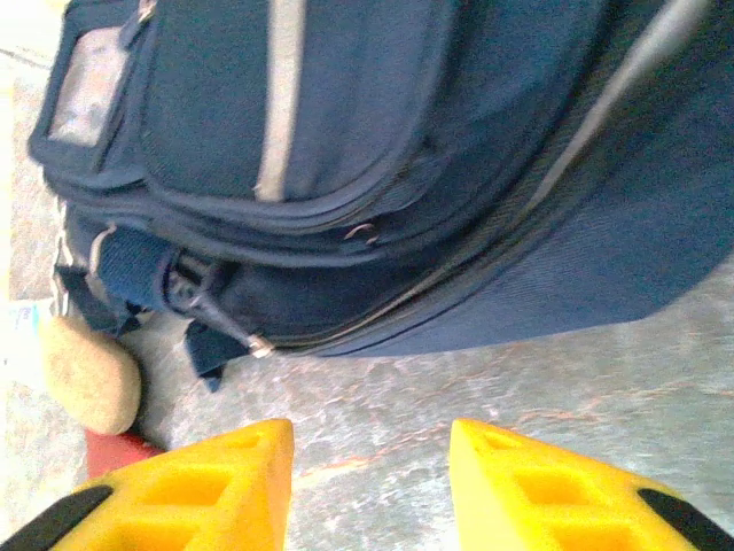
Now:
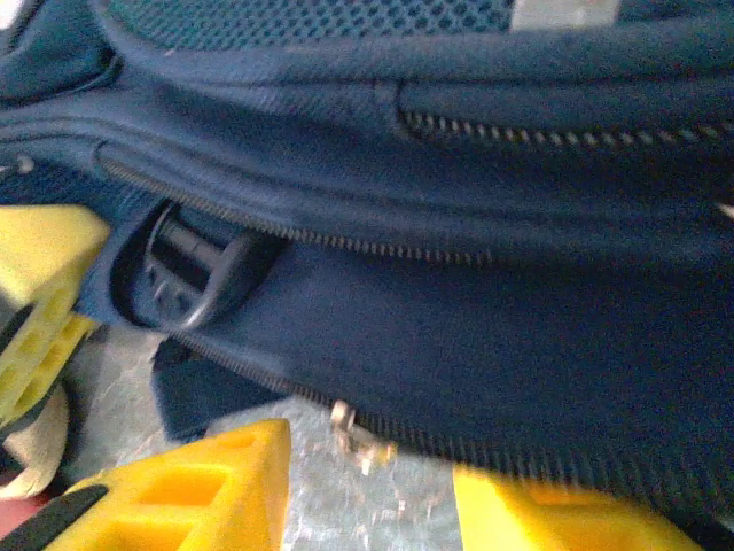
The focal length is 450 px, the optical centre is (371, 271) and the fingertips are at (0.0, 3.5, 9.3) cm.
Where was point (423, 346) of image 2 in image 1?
[304, 306]
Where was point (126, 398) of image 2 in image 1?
[177, 363]
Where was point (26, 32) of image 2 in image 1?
[109, 160]
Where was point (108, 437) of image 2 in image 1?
[167, 391]
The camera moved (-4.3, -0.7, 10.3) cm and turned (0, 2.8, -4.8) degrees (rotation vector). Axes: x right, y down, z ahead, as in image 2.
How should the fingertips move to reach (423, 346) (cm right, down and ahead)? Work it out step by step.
Same point in image 1: (304, 306)
Lens distortion: small
Corrected for the turn = (304, 306) rotated by (0, -2.8, 4.8) degrees = (279, 300)
Parallax in x = 279 - 423 = -144 px
Pixels from centre = 279 - 371 = -92 px
Depth = (focal length * move right - pixels from centre * move ahead) / parallax = (450 * (-4.3) - (-92) * 10.3) / (-144) = (-1935 - (-947.6)) / (-144) = -987.4 / (-144) = 6.9 cm
Right of the camera = (x - centre x) * depth / focal length = (423 - 371) * 6.9 / 450 = 0.8 cm
Down from the camera = (y - centre y) * depth / focal length = (346 - 271) * 6.9 / 450 = 1.1 cm
From the fingertips = (right, down, depth) - fingertips = (0.8, 1.1, 6.9) - (0.0, 3.5, 9.3) = (0.8, -2.4, -2.4) cm
If I closed now, would that point be between the fingertips? no
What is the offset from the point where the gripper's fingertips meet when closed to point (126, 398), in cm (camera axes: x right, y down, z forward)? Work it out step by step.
Same point in image 1: (177, 363)
Lens distortion: small
Corrected for the turn = (177, 363) rotated by (0, -2.8, 4.8) degrees = (143, 347)
Parallax in y = 347 - 398 = -51 px
Pixels from centre = 347 - 271 = 76 px
Depth = (focal length * move down - pixels from centre * move ahead) / parallax = (450 * (-0.7) - 76 * 10.3) / (-51) = (-315 - 782.8) / (-51) = -1097.8 / (-51) = 21.5 cm
Right of the camera ~ -11.8 cm
Down from the camera ~ 6.2 cm
From the fingertips = (right, down, depth) - fingertips = (-11.8, 6.2, 21.5) - (0.0, 3.5, 9.3) = (-11.8, 2.7, 12.2) cm
If I closed now, would that point be between the fingertips? no
